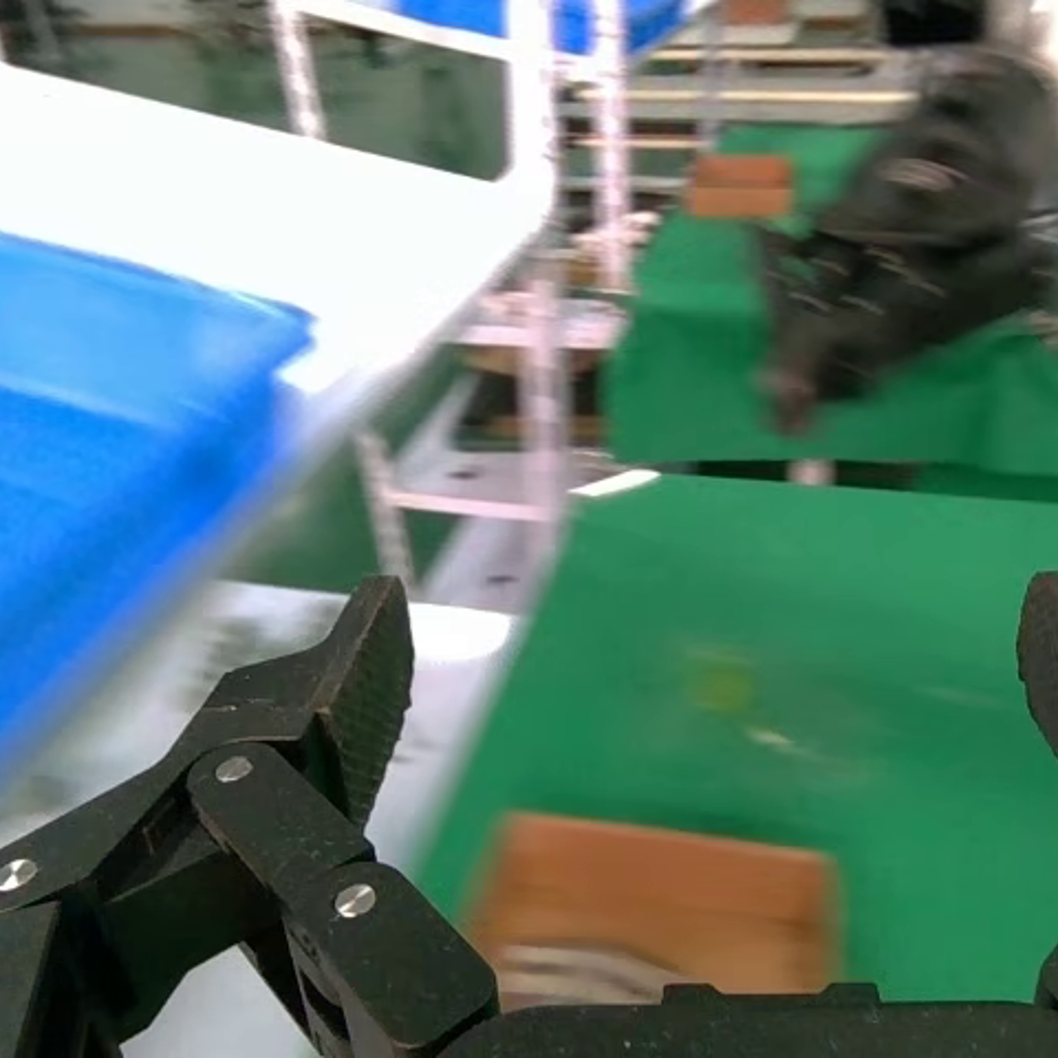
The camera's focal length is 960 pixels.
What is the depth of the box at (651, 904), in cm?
51.7
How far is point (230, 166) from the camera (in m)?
0.713
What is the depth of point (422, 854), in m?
0.589
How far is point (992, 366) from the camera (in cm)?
142.5
